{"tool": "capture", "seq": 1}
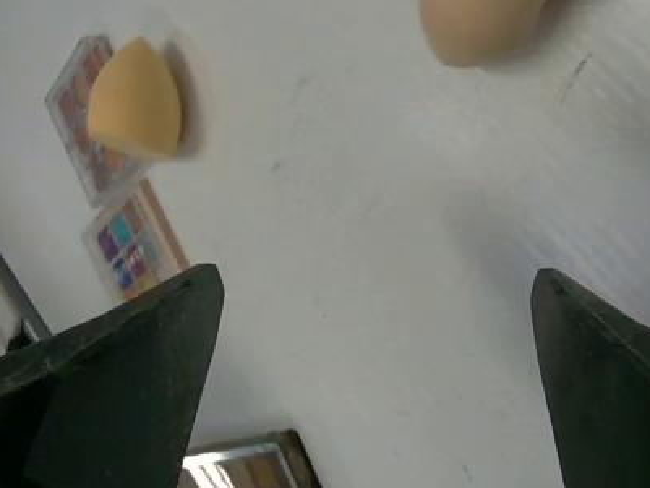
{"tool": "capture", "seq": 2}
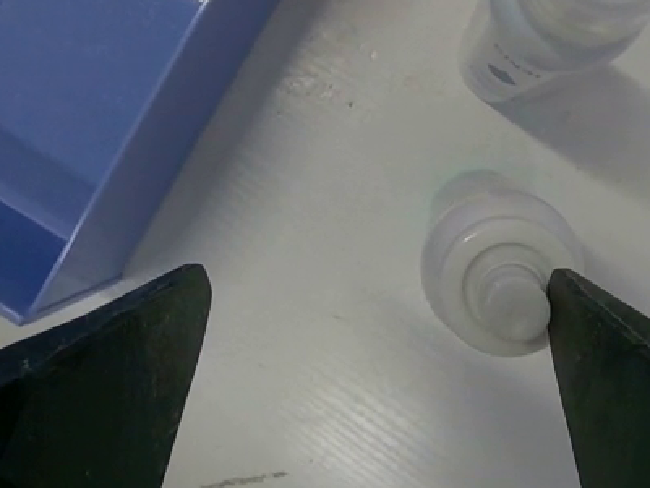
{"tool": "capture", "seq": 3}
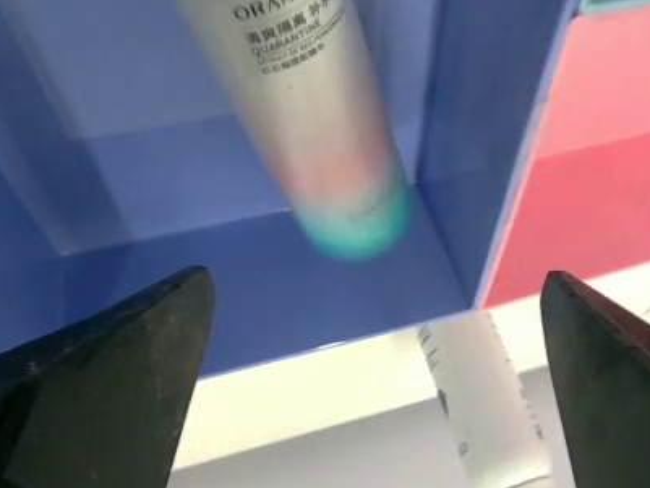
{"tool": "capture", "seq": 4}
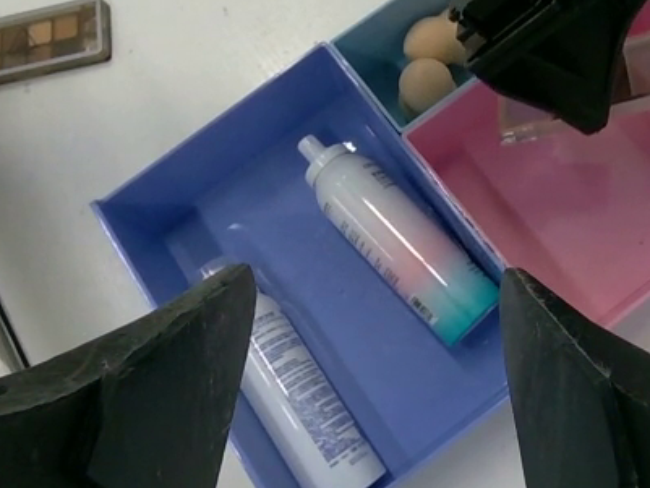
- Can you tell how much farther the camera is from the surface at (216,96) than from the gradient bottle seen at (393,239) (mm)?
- 98 mm, approximately.
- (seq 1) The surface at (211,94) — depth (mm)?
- Close to 288 mm.
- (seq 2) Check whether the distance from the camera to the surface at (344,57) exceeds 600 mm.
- no
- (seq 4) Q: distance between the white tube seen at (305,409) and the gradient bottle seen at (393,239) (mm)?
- Approximately 105 mm.
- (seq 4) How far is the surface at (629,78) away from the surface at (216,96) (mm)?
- About 285 mm, straight-line.
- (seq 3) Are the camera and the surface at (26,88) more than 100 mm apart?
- yes
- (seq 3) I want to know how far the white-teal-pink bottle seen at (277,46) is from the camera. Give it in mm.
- Its depth is about 155 mm.
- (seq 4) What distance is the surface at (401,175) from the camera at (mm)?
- Around 411 mm.
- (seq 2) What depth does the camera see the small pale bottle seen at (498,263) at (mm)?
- Depth: 152 mm.
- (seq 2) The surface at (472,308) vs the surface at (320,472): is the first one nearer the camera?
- yes
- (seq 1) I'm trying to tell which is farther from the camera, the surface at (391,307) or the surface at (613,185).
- The surface at (391,307) is more distant.
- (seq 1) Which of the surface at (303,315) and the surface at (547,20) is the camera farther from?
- the surface at (303,315)
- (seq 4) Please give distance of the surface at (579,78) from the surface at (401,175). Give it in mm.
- That's roughly 162 mm.
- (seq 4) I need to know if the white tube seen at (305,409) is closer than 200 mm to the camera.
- no
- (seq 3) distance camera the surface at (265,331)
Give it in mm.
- Somewhere near 258 mm.
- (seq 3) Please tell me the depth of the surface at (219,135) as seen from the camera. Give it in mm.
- Around 241 mm.
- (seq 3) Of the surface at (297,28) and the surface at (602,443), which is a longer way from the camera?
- My answer is the surface at (297,28).
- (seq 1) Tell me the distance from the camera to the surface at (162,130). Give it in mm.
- Looks like 289 mm.
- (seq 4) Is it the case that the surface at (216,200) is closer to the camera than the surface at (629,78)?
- no
